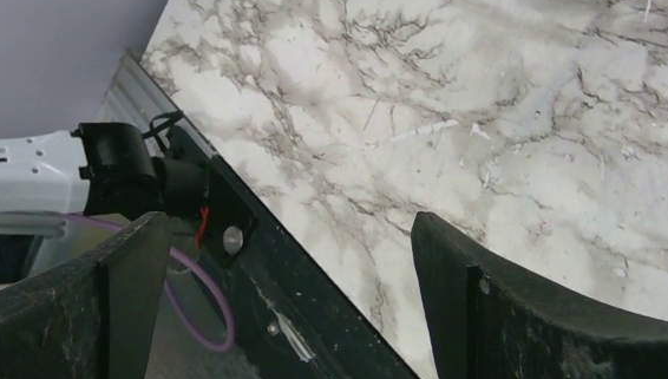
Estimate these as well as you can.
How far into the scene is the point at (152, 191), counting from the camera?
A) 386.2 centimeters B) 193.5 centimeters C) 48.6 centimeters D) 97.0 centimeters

C)

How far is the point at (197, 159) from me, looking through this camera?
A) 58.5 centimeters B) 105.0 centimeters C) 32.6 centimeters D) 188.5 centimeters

A)

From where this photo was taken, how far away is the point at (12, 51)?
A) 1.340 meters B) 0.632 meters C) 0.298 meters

B)

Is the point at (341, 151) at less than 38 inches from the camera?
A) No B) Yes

B)

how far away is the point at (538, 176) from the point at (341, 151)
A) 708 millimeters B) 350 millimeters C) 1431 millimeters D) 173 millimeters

D)

